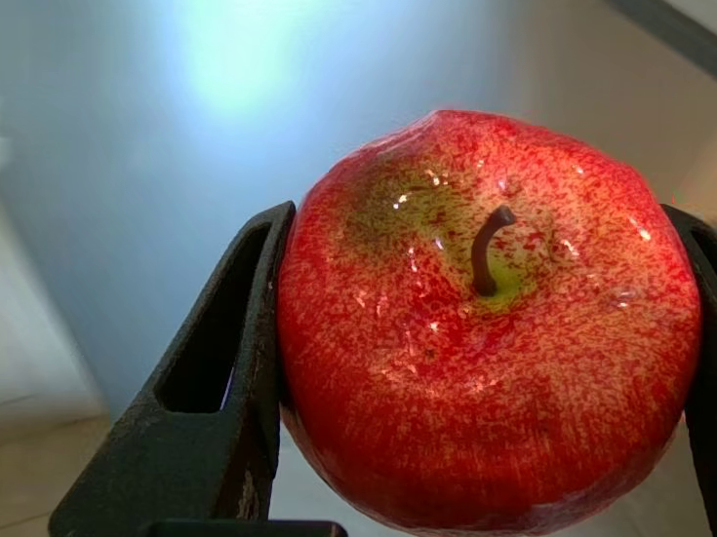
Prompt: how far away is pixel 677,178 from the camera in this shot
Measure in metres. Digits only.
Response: 1.199

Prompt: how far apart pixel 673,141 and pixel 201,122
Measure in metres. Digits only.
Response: 0.856

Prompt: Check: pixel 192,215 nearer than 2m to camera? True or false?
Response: true

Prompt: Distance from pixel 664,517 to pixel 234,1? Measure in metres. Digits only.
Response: 0.983

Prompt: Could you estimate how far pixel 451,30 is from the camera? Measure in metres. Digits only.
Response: 0.729

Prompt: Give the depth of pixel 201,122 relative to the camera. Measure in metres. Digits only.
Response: 0.720

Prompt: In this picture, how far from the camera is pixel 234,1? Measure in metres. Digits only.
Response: 0.636

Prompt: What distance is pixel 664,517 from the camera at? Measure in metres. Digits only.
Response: 0.998

